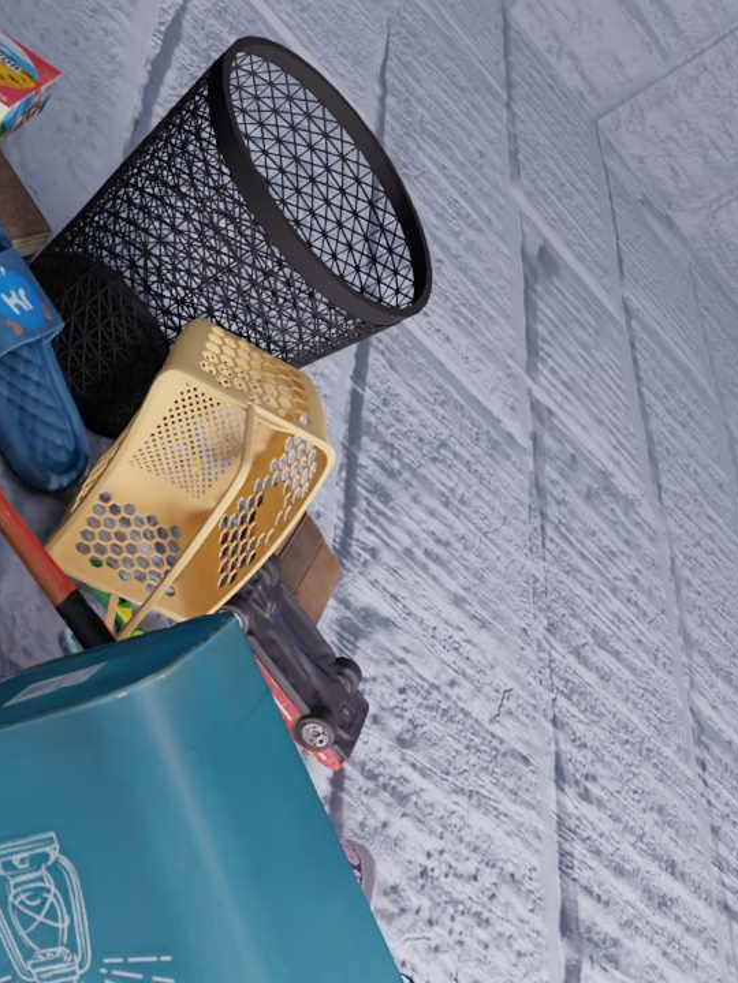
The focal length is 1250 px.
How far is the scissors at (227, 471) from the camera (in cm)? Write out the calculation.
Edges: (255, 412), (194, 531)
Actual size across the line of sight ~ 10.8 cm
Apparent size = sqrt((255 - 194)**2 + (531 - 412)**2) = 134 px
Distance = focal length * actual size / apparent size = 1250 * 10.8 / 134 = 100.7 cm
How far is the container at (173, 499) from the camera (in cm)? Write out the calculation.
Edges: (284, 361), (108, 626)
Actual size across the line of sight ~ 20.4 cm
Apparent size = sqrt((284 - 108)**2 + (626 - 361)**2) = 318 px
Distance = focal length * actual size / apparent size = 1250 * 20.4 / 318 = 80.2 cm
